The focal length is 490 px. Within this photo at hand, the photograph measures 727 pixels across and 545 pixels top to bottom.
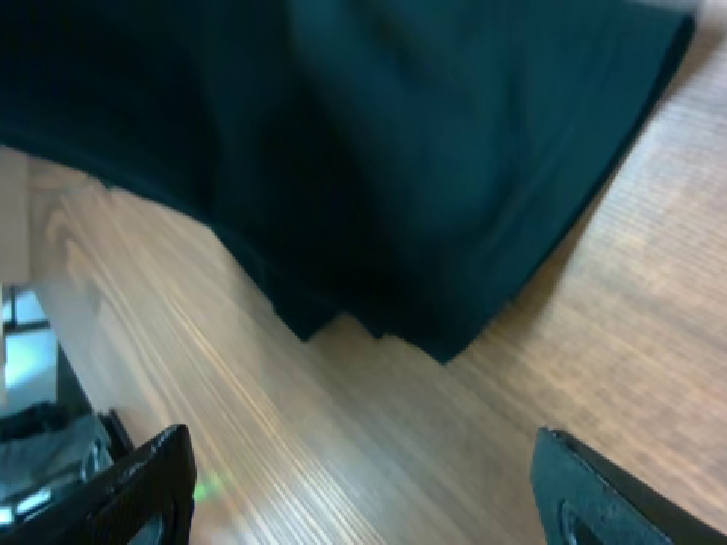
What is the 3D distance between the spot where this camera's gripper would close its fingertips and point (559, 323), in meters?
0.110

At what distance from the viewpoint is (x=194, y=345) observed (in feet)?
1.306

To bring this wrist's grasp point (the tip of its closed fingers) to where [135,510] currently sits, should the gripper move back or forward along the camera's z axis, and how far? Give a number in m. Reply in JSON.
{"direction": "back", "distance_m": 0.024}

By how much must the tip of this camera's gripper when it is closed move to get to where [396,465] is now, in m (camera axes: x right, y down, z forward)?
(0.014, 0.063, 0.152)

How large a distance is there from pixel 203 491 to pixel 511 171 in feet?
1.243

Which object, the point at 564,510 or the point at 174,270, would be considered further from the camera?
the point at 174,270

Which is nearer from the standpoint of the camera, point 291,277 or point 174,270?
point 291,277

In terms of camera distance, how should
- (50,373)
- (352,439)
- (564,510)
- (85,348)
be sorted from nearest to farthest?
(564,510) < (352,439) < (85,348) < (50,373)

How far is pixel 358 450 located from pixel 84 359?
20.38 inches

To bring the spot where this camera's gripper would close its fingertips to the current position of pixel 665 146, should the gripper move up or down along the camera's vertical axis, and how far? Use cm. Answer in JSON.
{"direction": "up", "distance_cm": 7.4}

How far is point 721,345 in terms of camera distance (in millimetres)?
143

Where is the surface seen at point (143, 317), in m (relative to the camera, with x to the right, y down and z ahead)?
(-0.211, 0.043, 0.474)

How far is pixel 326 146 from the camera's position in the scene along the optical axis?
0.252 m

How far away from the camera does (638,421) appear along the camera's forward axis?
0.162m

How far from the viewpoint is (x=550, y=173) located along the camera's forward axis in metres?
0.165

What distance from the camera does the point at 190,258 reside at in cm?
38.9

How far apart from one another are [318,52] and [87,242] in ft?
1.505

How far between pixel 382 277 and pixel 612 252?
104 mm

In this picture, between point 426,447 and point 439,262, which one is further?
point 426,447

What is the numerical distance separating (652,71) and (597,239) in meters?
0.054

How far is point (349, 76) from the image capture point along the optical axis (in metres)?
0.231

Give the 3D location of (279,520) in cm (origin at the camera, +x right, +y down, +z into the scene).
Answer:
(-5.7, 16.8, 33.3)

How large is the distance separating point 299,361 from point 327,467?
6.4 cm

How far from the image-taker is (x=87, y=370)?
2.098 feet

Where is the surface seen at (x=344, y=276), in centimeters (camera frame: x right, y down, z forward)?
(-0.9, 0.2, 25.3)

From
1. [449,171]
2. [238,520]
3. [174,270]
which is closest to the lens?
[449,171]

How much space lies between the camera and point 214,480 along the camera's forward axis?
15.79 inches
